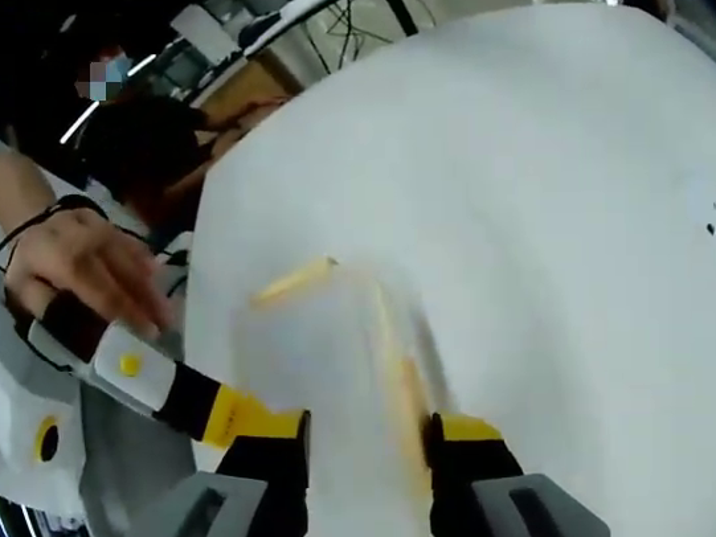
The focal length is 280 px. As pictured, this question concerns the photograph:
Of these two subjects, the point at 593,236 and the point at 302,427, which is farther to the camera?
the point at 593,236

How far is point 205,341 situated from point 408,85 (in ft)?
1.344

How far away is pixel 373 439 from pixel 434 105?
0.323m

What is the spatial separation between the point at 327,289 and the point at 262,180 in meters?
0.220

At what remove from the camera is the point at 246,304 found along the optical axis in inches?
11.13

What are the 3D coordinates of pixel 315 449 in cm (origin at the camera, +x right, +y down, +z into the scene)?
(-3.4, 14.1, 18.6)

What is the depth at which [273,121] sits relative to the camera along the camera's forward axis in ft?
1.453

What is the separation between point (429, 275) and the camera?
197 millimetres

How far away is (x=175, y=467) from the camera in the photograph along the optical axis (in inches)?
10.05

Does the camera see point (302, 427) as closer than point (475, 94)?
Yes

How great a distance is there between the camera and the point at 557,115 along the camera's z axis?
0.187 m

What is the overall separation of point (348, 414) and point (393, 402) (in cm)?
3.7

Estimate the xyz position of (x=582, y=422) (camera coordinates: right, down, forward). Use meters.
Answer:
(0.136, 0.090, 0.108)

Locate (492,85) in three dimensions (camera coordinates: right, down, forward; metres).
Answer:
(0.147, -0.208, 0.237)

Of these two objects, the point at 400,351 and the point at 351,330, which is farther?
the point at 351,330

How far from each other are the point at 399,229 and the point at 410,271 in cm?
3.9

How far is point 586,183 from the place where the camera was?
157 millimetres

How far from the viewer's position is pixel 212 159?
0.683 m

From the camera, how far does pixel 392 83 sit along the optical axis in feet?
1.039

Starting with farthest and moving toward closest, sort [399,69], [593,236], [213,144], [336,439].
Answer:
[213,144], [399,69], [336,439], [593,236]

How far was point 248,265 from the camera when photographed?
0.307m

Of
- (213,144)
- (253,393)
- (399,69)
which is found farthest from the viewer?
(213,144)

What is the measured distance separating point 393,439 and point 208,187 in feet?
1.715
